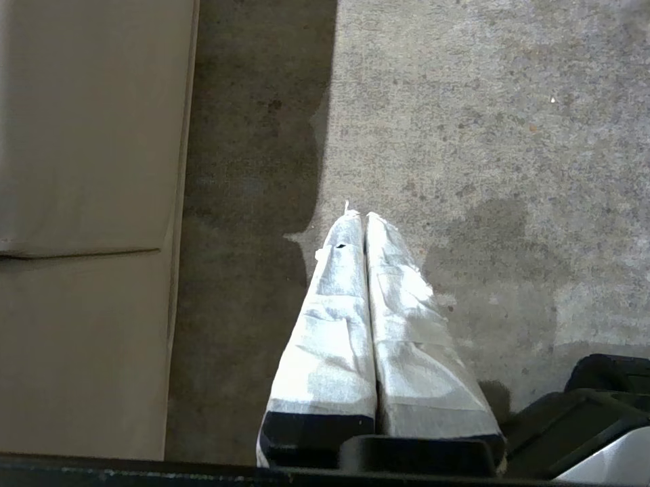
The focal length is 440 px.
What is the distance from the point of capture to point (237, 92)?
1.860 feet

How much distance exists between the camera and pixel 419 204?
0.57m

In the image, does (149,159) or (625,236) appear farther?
(625,236)

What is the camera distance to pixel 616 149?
55.9 centimetres

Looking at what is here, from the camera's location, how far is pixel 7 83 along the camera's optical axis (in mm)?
170

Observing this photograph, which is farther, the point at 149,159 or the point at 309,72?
the point at 309,72

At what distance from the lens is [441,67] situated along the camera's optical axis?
563 millimetres

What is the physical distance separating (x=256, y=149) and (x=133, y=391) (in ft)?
1.11

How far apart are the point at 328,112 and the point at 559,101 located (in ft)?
0.96

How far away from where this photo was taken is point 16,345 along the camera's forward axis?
201mm

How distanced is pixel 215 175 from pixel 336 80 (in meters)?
0.20

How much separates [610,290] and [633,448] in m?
0.30

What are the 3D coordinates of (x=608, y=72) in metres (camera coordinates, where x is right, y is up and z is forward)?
(0.356, 0.216, 0.558)

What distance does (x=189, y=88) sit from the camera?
396mm

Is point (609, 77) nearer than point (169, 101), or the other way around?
point (169, 101)

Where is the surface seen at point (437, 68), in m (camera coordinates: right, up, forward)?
(0.142, 0.222, 0.564)

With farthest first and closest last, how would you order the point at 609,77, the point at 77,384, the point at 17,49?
the point at 609,77
the point at 77,384
the point at 17,49

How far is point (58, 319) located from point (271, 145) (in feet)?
1.24

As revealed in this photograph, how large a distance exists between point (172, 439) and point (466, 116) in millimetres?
565

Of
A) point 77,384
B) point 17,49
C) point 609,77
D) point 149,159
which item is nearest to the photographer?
point 17,49

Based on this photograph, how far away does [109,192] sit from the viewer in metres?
0.27

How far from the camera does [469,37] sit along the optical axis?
0.56 m

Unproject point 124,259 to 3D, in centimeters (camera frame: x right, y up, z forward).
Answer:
(-14.6, -1.2, 31.8)
